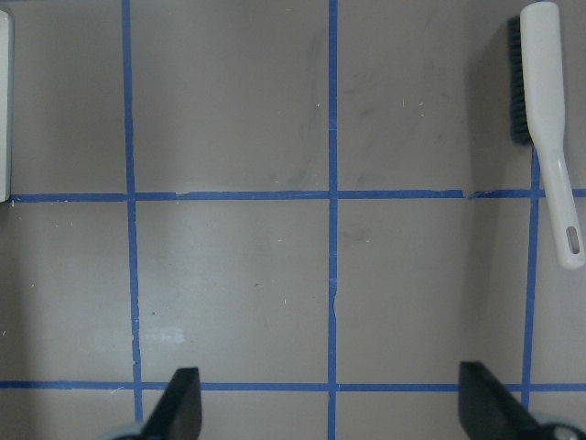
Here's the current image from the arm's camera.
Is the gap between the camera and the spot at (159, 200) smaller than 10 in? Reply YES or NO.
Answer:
NO.
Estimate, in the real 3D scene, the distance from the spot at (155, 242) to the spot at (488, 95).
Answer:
Around 17.0 in.
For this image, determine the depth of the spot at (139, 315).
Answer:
Around 20.7 in.
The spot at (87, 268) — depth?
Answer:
Around 20.6 in.
